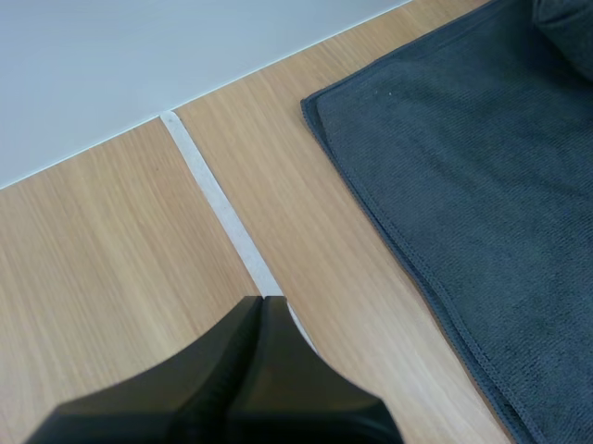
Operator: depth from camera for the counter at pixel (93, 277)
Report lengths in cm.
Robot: 22.4 cm
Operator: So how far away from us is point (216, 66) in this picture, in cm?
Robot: 23.8 cm
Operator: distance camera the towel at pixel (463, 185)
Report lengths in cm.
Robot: 25.1 cm
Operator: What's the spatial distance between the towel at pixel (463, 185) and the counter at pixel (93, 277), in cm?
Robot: 25.2 cm
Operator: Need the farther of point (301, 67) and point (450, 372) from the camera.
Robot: Point (301, 67)
